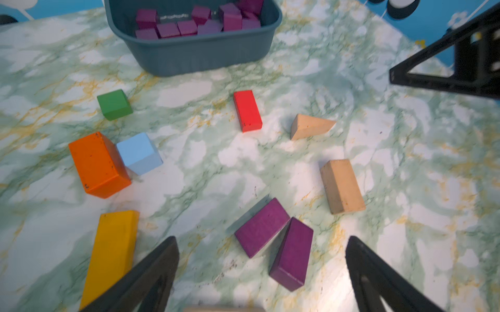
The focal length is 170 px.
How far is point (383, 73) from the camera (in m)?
0.371
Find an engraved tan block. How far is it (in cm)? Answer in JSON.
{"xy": [344, 196], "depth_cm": 20.5}
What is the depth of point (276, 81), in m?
0.310
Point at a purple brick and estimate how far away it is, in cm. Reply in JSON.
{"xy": [266, 223], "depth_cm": 19.4}
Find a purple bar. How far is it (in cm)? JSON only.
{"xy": [289, 270], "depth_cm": 17.1}
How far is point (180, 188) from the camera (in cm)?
20.9
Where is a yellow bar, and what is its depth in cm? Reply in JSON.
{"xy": [112, 258], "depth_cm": 15.9}
